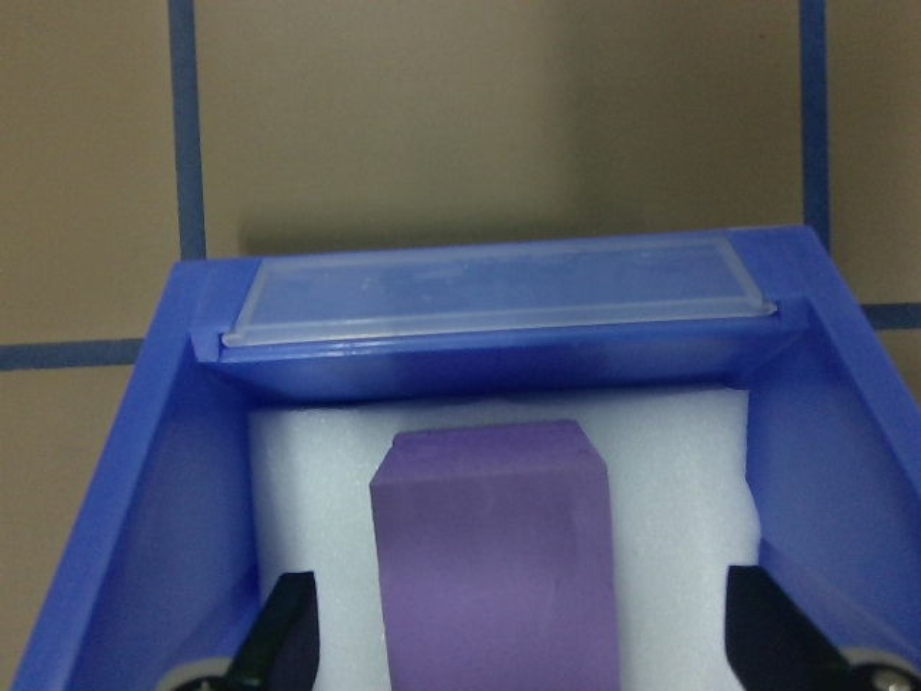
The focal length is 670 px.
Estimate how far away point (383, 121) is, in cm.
25.5
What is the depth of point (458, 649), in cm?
17.1
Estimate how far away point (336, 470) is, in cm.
22.7
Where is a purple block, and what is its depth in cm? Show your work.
Position in the image: (497, 563)
Endpoints: (378, 566), (613, 554)
Span in pixels = √((613 - 378)² + (566 - 554)²) = 235 px
Actual span ≈ 6.0 cm
Distance from the camera = focal length × actual span / span in pixels = 670 × 6.0 / 235 = 17.1 cm
